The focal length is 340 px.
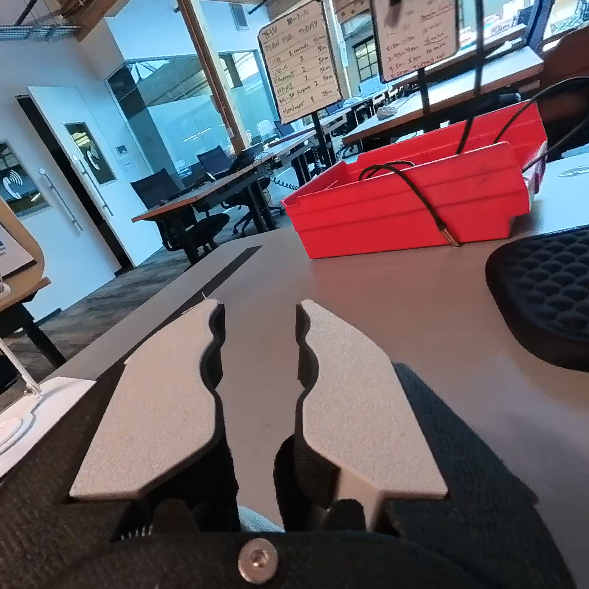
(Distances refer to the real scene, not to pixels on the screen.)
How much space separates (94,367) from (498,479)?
539 millimetres

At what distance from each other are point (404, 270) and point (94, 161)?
17.977 feet

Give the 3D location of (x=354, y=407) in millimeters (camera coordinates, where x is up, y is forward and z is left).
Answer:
(-27, 79, -14)

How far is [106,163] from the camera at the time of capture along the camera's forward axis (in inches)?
190.79

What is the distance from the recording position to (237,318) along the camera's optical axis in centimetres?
45.6

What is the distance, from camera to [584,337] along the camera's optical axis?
0.732 ft

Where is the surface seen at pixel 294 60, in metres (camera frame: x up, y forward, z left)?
(0.871, 1.378, 0.012)

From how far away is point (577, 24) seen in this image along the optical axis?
14.276ft

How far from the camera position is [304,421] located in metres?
0.075

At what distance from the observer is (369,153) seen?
62.2 cm

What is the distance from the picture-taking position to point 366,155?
62.7 cm

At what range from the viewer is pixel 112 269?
4809 mm

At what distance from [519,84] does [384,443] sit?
1.819m

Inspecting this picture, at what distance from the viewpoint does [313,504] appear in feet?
0.625

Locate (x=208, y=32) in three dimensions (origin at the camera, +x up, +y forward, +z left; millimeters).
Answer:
(3068, 4254, 1054)

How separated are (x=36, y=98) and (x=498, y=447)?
5.525 m

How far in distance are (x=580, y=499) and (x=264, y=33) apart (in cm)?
161.7
